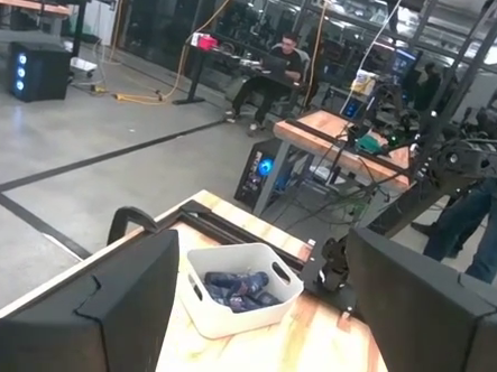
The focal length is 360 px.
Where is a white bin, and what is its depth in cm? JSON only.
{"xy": [240, 259], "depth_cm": 71.6}
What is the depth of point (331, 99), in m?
3.600
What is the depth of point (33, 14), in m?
3.511
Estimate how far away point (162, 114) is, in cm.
434.5
